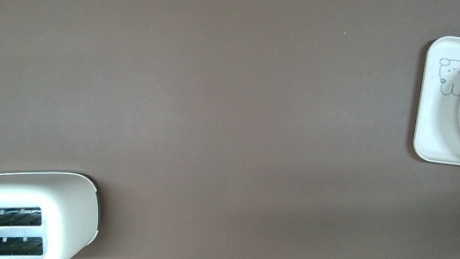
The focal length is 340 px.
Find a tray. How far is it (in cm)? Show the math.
Pixel: (433, 115)
Endpoints: (446, 37), (446, 163)
Apparent span = 163 - 37 = 126 px
Real span ≈ 22.3 cm
Depth = focal length · real span / apparent span = 340 · 22.3 / 126 = 60.2 cm
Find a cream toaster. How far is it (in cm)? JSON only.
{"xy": [1, 226], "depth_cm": 49.6}
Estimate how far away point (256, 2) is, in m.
0.611
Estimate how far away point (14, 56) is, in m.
0.620
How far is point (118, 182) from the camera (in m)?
0.625
